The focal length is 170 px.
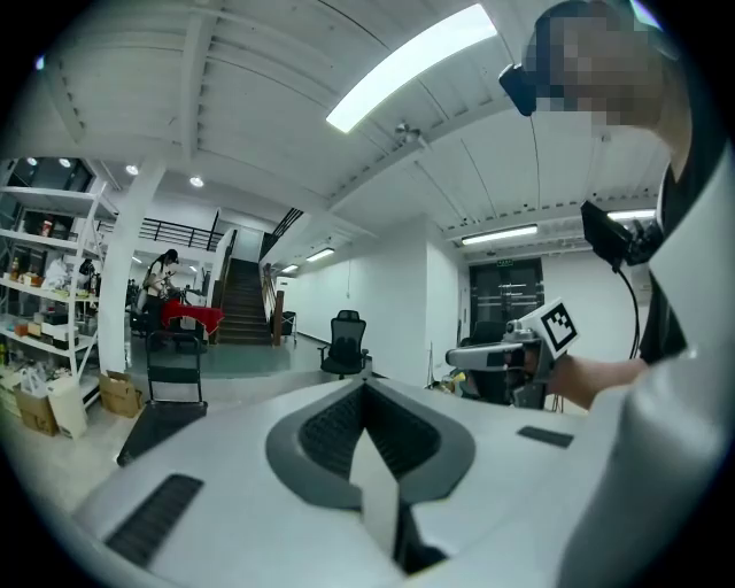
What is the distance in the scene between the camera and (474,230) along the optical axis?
266.9cm

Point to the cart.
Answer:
(157, 423)

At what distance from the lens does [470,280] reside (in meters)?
4.26

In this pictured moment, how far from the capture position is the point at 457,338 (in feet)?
11.48

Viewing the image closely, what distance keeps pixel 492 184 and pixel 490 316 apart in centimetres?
331.5

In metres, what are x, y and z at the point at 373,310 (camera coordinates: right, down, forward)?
(0.193, 0.281, 3.241)

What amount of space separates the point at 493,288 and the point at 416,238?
9.310 ft

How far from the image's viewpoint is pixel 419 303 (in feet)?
8.40

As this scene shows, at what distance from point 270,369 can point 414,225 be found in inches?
124.96

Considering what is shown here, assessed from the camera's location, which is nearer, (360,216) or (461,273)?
(360,216)

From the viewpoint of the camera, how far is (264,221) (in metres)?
7.84

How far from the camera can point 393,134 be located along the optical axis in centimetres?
130.9

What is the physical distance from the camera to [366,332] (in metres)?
3.32

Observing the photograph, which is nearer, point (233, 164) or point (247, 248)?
point (233, 164)

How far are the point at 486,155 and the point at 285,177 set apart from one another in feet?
7.99

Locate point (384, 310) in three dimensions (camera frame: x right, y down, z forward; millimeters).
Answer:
(366, 266, 3054)

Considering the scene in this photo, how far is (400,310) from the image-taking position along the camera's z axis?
9.202 ft

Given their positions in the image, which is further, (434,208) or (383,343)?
(383,343)
